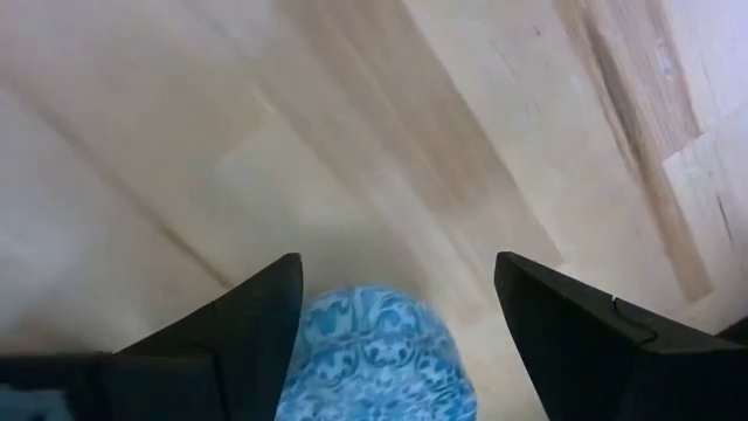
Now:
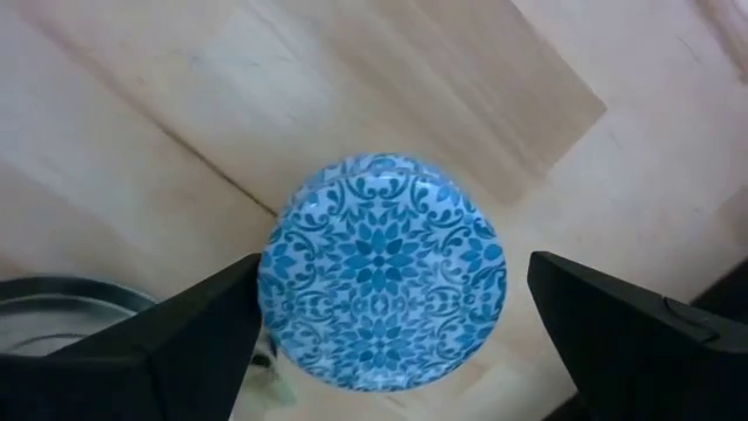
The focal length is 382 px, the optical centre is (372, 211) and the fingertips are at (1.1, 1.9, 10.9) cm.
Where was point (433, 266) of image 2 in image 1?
[421, 418]
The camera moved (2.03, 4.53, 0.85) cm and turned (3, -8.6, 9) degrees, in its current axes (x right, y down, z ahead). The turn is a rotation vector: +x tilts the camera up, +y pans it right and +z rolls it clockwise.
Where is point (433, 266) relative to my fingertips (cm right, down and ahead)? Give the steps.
Same point in image 1: (421, 418)
Lens distortion: small
Corrected for the turn = (421, 418) rotated by (-3, 8.6, -9) degrees = (519, 438)
Shift in y = 438 - 266 = 172 px
Pixels from centre = 438 - 211 = 227 px
Depth = (focal length × move down - pixels from centre × move ahead) / shift = (382 × 4.53 - 227 × 0.85) / 172 = (1730.46 - 192.95) / 172 = 1537.51 / 172 = 8.9 cm
Right of the camera = (x - centre x) × depth / focal length = (433 - 372) × 8.9 / 382 = 1.4 cm
Down from the camera = (y - centre y) × depth / focal length = (266 - 211) × 8.9 / 382 = 1.3 cm
Offset = (right, down, depth) - fingertips = (1.4, 1.3, 8.9) - (1.1, 1.9, 10.9) = (0.3, -0.6, -2.0) cm
If I closed now, would that point be between the fingertips? maybe
